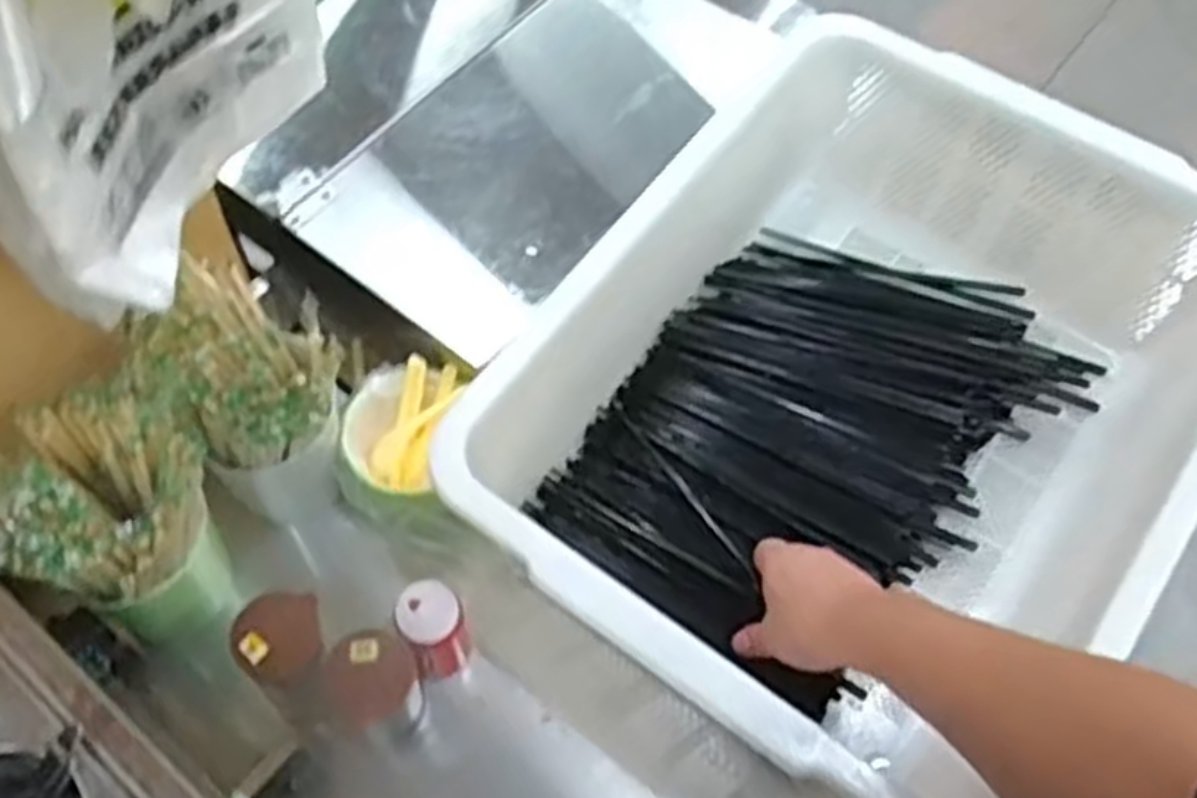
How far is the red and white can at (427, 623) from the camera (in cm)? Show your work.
Opposite edges: (412, 582), (457, 673)
Physical span ≈ 7.3 cm
Apparent span = √((457 − 412)² + (673 − 582)²) = 102 px
Focal length ≈ 1070 px
Distance from the camera = focal length × physical span ÷ apparent span = 1070 × 7.3 ÷ 102 = 76.6 cm
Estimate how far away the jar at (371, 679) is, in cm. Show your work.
Opposite edges: (371, 629), (371, 741)
Physical span ≈ 7.8 cm
Apparent span = 741 − 629 = 112 px
Distance from the camera = focal length × physical span ÷ apparent span = 1070 × 7.8 ÷ 112 = 74.5 cm
